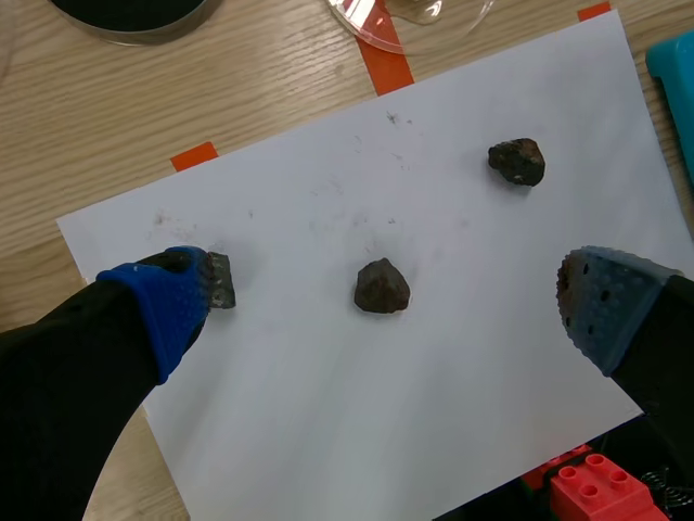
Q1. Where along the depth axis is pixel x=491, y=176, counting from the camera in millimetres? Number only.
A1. 216

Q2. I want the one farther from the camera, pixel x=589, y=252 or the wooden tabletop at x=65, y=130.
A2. wooden tabletop at x=65, y=130

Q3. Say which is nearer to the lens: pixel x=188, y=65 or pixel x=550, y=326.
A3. pixel x=188, y=65

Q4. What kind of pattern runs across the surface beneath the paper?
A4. Wood grain

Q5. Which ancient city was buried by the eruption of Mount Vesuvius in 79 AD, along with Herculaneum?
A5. The city of Pompeii was buried by that eruption.

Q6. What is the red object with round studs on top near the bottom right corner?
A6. It is a toy building brick.

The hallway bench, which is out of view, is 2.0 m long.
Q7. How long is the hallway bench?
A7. 2.0 m

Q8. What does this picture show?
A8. Two gripper fingers reach over a white sheet of paper with dark rocks on it, taped to a wooden surface.

